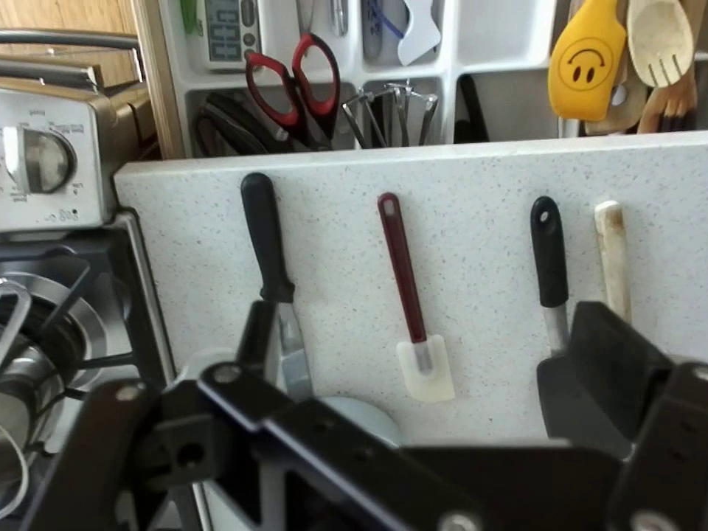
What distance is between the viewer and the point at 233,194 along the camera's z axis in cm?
48.3

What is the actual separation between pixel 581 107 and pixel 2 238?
56.9 centimetres

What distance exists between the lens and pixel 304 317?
1.806 ft

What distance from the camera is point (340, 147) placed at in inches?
23.40

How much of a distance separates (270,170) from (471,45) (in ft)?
0.82

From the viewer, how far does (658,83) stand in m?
0.56

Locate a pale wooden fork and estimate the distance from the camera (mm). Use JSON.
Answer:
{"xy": [615, 250], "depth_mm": 517}

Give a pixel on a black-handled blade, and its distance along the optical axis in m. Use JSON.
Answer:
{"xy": [265, 229], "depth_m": 0.482}

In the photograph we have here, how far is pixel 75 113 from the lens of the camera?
17.22 inches

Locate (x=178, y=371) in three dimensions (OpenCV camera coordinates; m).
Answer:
(-0.190, 0.114, 0.571)

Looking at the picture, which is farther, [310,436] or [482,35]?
[482,35]

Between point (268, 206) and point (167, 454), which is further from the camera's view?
point (268, 206)

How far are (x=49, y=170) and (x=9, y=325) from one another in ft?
0.45

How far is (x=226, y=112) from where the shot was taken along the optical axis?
0.56 meters

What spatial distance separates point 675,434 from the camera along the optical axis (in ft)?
0.31

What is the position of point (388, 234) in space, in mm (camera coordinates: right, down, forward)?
(31, -29, 503)

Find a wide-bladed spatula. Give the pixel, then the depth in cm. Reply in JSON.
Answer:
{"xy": [549, 257], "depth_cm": 51.4}

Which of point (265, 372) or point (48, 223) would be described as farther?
point (48, 223)

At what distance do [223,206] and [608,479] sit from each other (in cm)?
43.7

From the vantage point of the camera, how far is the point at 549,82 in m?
0.56
